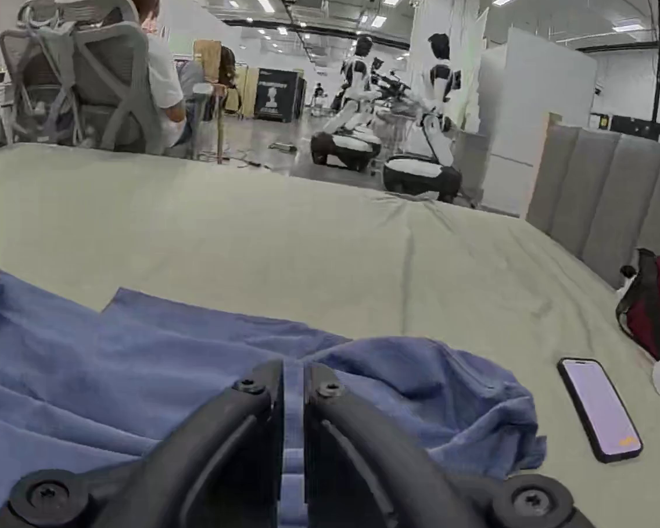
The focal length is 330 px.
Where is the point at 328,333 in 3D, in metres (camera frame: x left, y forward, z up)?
(0.001, 0.351, -0.075)

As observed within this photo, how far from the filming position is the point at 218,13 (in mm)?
6035

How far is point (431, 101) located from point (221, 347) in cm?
274.0

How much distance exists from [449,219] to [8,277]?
0.926m

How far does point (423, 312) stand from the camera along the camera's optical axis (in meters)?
0.430

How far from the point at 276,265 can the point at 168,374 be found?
243mm

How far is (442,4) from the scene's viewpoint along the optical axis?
168.32 inches

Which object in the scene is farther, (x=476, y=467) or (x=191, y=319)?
(x=191, y=319)

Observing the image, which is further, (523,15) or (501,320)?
(523,15)

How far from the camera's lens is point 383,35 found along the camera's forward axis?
6.008 m

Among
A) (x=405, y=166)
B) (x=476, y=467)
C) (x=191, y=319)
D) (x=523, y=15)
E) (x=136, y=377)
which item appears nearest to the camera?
(x=476, y=467)

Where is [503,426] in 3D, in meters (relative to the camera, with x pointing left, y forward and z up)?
(-0.138, 0.224, -0.132)

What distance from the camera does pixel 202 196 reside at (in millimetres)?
675

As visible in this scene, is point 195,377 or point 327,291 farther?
point 327,291

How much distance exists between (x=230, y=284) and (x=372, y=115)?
3.718 metres

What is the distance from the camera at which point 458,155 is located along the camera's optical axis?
3339mm

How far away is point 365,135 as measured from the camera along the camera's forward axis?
3723mm

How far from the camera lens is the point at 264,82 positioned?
19.662 ft

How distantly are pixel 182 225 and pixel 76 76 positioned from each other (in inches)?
30.80

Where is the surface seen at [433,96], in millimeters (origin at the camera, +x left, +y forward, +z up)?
(-902, 2469, 1382)

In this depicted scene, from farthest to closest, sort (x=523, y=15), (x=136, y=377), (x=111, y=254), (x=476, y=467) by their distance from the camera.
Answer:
(x=523, y=15)
(x=111, y=254)
(x=136, y=377)
(x=476, y=467)

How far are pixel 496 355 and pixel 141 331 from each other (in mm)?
394

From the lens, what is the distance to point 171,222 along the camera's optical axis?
20.79 inches
